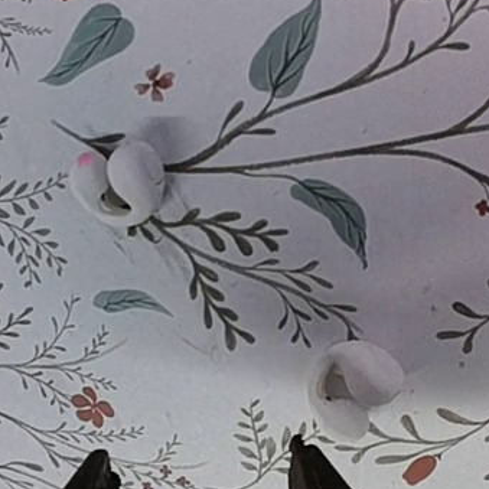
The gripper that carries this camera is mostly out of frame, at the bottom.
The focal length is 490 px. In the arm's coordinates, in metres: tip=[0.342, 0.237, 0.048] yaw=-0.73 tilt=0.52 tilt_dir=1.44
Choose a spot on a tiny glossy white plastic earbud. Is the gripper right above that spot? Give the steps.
Tiny glossy white plastic earbud: at (119, 188)
Going straight down, the gripper lands at: (246, 400)
Gap right in the picture: about -0.030 m
Gap up in the picture: about 0.060 m
Picture right, in the arm's axes = (cos(yaw), sin(yaw)) = (cos(-0.73), sin(-0.73)) = (0.745, -0.667)
Picture up, in the arm's axes = (-sin(yaw), cos(yaw)) = (0.667, 0.745)
Move = gap right * picture right + gap up * picture up = -0.030 * (0.745, -0.667) + 0.060 * (0.667, 0.745) = (0.018, 0.065) m
Goal = tip + move = (0.342, 0.237) + (0.018, 0.065) = (0.360, 0.302) m
Length of the move = sqrt(0.018^2 + 0.065^2) = 0.067 m
Lined up (within 0.02 m)? 0.067 >= 0.02, so no
